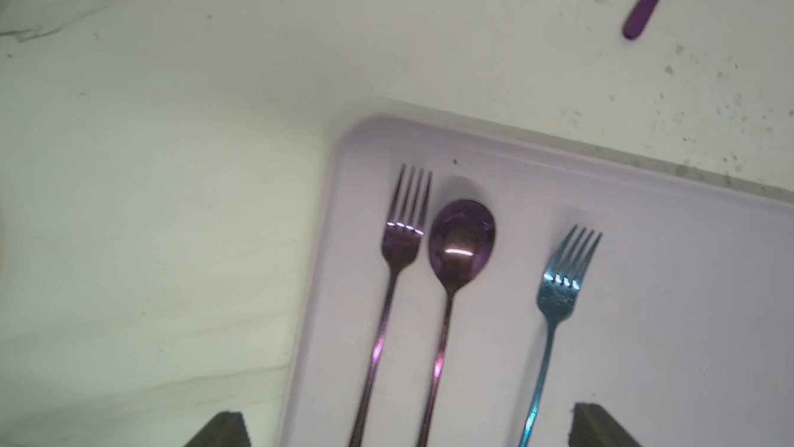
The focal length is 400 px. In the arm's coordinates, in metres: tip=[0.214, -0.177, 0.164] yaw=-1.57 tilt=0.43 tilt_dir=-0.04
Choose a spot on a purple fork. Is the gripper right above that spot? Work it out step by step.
Purple fork: at (402, 238)
Where the gripper would land: (379, 273)
Error right in the image: about 0.014 m
Error up in the image: about 0.021 m
Image right, in the arm's axes = (cos(yaw), sin(yaw)) = (cos(-1.57), sin(-1.57)) = (0.001, -1.000)
Image up, in the arm's axes = (-sin(yaw), cos(yaw)) = (1.000, 0.001)
Move = error right * image right + error up * image up = 0.014 * (0.001, -1.000) + 0.021 * (1.000, 0.001) = (0.021, -0.014) m
New position = tip + move = (0.214, -0.177) + (0.021, -0.014) = (0.235, -0.191) m
Distance to move = sqrt(0.021^2 + (-0.014)^2) = 0.025 m
Lined up (within 0.02 m)? 0.025 >= 0.02, so no
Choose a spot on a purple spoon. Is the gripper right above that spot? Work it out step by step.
Purple spoon: at (646, 5)
Where the gripper would land: (379, 273)
Error right in the image: about 0.161 m
Error up in the image: about 0.154 m
Image right, in the arm's axes = (cos(yaw), sin(yaw)) = (cos(-1.57), sin(-1.57)) = (0.001, -1.000)
Image up, in the arm's axes = (-sin(yaw), cos(yaw)) = (1.000, 0.001)
Move = error right * image right + error up * image up = 0.161 * (0.001, -1.000) + 0.154 * (1.000, 0.001) = (0.154, -0.161) m
New position = tip + move = (0.214, -0.177) + (0.154, -0.161) = (0.368, -0.338) m
Distance to move = sqrt(0.154^2 + (-0.161)^2) = 0.223 m
Lined up (within 0.02 m)? 0.223 >= 0.02, so no
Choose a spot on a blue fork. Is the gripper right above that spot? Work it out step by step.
Blue fork: at (563, 275)
Where the gripper would land: (379, 273)
Error right in the image: about 0.113 m
Error up in the image: about 0.000 m
Image right, in the arm's axes = (cos(yaw), sin(yaw)) = (cos(-1.57), sin(-1.57)) = (0.001, -1.000)
Image up, in the arm's axes = (-sin(yaw), cos(yaw)) = (1.000, 0.001)
Move = error right * image right + error up * image up = 0.113 * (0.001, -1.000) + 0.000 * (1.000, 0.001) = (0.000, -0.113) m
New position = tip + move = (0.214, -0.177) + (0.000, -0.113) = (0.214, -0.290) m
Distance to move = sqrt(0.000^2 + (-0.113)^2) = 0.113 m
Lined up (within 0.02 m)? 0.113 >= 0.02, so no
